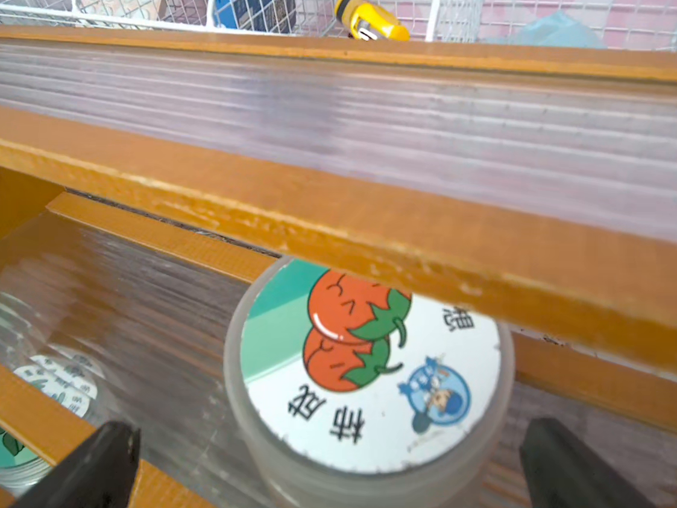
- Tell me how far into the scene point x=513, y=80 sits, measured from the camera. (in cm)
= 12.0
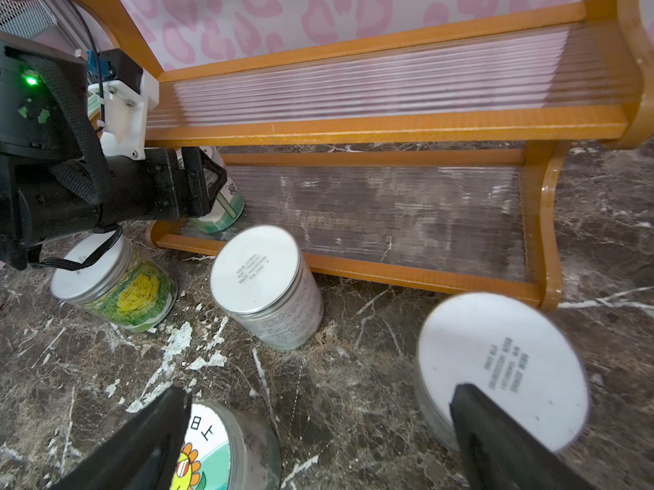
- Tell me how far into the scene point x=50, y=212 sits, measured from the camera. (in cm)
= 17.9
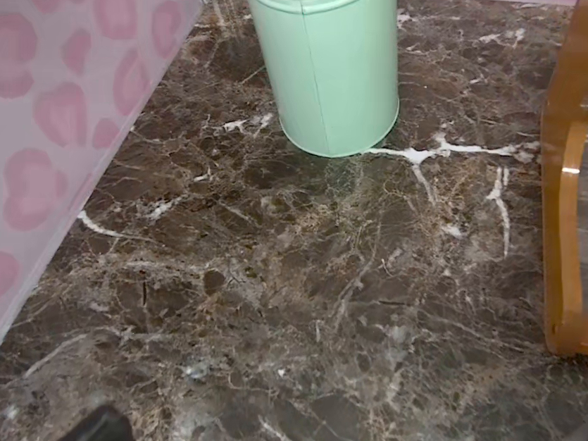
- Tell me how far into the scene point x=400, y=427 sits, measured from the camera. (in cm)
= 28.0
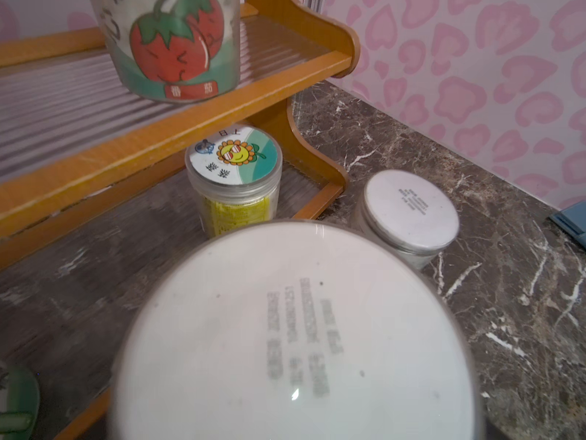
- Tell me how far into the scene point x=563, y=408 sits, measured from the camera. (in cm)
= 23.3
